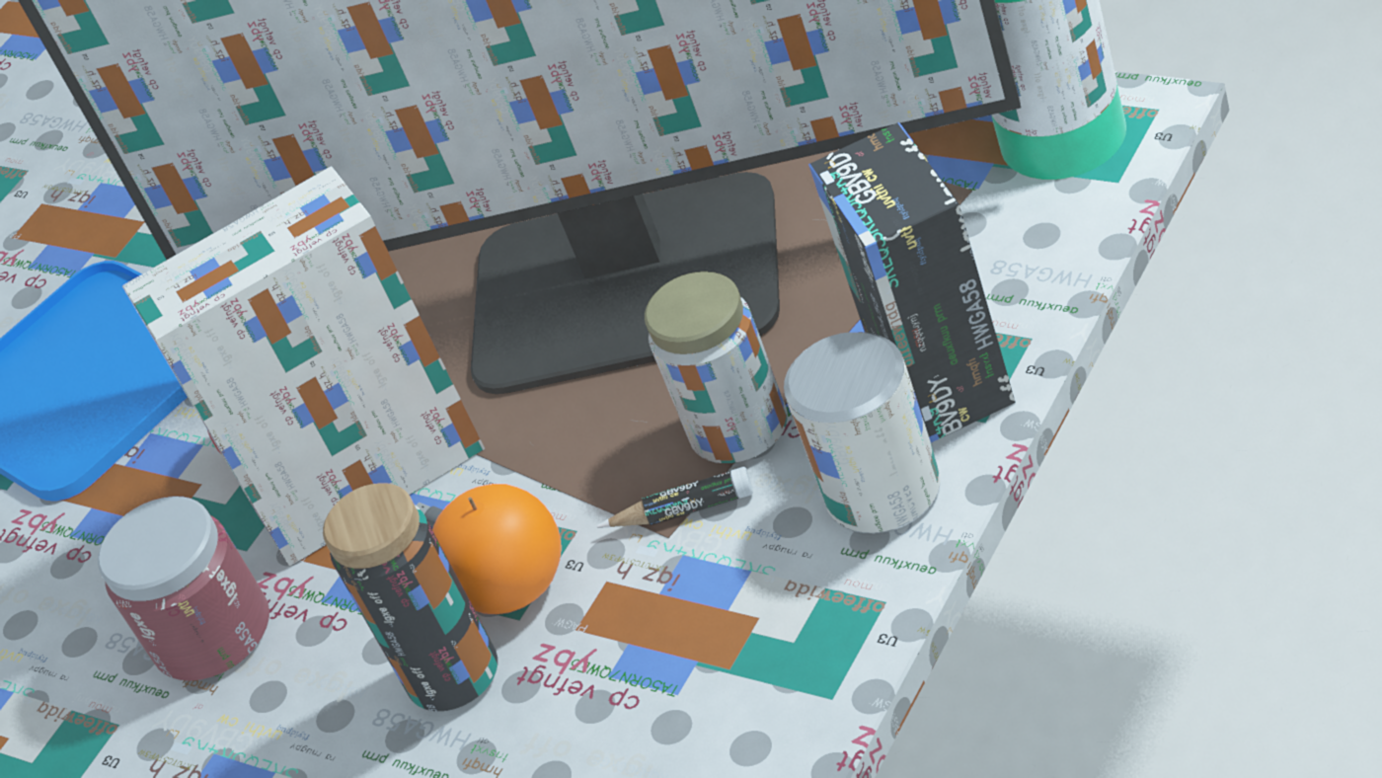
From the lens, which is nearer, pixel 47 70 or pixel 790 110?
pixel 790 110

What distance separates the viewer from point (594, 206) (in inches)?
71.94

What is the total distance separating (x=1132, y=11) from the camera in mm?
2941

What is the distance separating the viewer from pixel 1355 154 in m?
2.684

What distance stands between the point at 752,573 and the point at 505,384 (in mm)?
264

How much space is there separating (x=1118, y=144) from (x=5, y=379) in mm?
838

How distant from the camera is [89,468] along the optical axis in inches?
74.01

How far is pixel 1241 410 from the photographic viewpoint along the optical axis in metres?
2.489

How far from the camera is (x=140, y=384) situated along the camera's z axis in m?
1.942

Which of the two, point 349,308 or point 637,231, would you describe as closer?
point 349,308

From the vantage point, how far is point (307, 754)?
1.650 m

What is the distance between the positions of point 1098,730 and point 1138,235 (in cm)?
65.3

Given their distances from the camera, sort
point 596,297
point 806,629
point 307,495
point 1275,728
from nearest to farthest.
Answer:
point 806,629
point 307,495
point 596,297
point 1275,728

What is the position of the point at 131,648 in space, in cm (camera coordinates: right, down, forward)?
(-36.9, 17.1, 175.9)

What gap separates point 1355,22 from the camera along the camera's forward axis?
2.824 meters

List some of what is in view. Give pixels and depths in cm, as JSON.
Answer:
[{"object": "jar", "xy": [715, 367], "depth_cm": 165.3}, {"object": "can", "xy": [863, 431], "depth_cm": 157.7}]

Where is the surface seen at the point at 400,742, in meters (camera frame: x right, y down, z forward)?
(-0.178, 0.217, 1.635)

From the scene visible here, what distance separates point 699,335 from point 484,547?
18.6 cm
